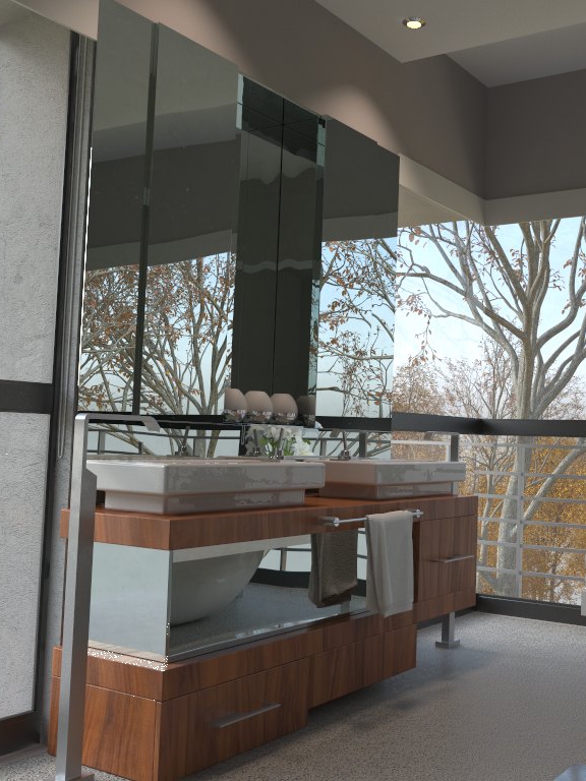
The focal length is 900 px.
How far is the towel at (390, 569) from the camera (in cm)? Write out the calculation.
Endpoints: (390, 511), (389, 615)
Actual size ~ 37.2 cm
Apparent size = sqrt((390 - 389)**2 + (615 - 511)**2) = 104 px
Depth = focal length * actual size / apparent size = 900 * 37.2 / 104 = 321.9 cm
